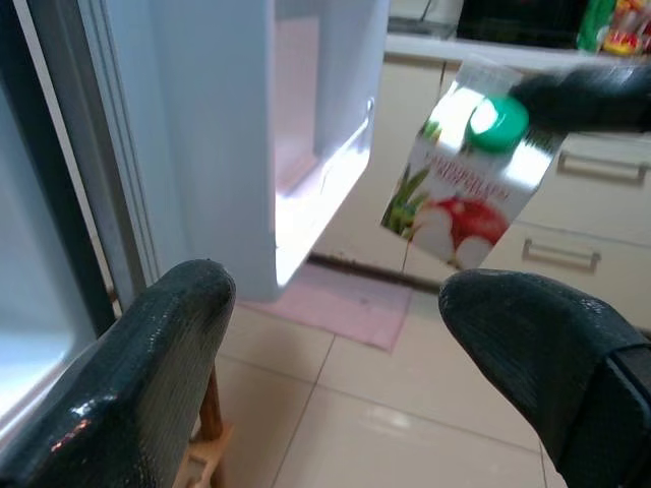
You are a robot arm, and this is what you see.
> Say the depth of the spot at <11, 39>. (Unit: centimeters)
approximately 19 cm
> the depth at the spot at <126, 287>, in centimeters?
approximately 27 cm
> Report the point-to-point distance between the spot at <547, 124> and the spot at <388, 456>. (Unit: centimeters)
approximately 81 cm
